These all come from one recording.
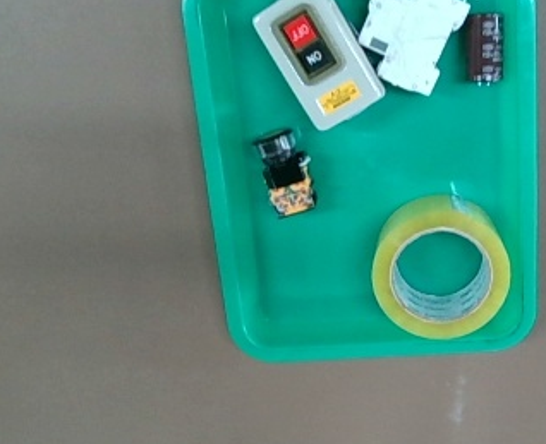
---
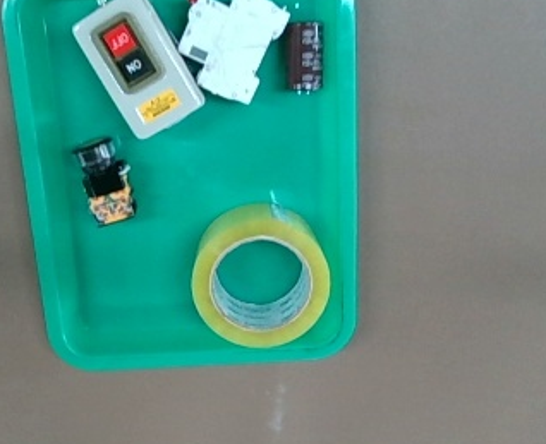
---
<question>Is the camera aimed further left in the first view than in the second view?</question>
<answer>yes</answer>
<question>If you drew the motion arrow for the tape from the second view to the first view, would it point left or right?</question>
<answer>right</answer>
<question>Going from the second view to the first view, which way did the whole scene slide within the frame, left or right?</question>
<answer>right</answer>
